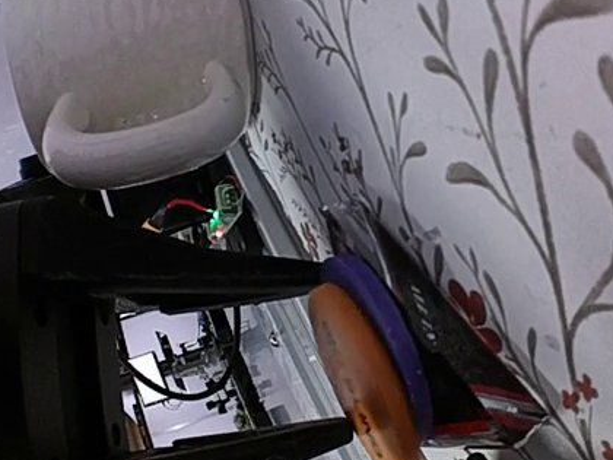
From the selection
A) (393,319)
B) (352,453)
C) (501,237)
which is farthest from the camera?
(352,453)

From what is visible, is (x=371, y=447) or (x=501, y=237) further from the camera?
(x=371, y=447)

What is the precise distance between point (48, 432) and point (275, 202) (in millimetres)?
139

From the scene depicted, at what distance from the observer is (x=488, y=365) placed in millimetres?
80

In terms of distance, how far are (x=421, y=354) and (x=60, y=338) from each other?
0.108 m

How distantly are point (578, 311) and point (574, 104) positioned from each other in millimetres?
27

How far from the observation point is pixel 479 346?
8.3cm

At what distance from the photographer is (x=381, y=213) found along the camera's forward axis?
0.110 meters

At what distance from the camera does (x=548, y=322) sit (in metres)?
0.065

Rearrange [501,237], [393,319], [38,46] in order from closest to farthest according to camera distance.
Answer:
[501,237] < [393,319] < [38,46]

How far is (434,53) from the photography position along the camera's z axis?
2.85 inches

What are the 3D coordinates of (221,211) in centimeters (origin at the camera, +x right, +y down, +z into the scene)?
(-4.7, -1.0, 27.2)

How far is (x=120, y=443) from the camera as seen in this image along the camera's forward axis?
0.141 metres

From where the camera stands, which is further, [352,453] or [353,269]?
[352,453]

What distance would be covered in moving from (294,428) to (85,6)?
14.2cm

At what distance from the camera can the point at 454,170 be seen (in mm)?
77

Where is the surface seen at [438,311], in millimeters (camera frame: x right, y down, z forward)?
(25, 15, 90)

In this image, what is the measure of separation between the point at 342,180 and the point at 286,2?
0.052 m

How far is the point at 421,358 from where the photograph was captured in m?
0.093

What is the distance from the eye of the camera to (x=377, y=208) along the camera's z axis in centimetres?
11.1

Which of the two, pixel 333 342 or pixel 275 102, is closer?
pixel 333 342

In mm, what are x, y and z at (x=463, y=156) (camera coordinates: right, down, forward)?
(24, -11, 73)
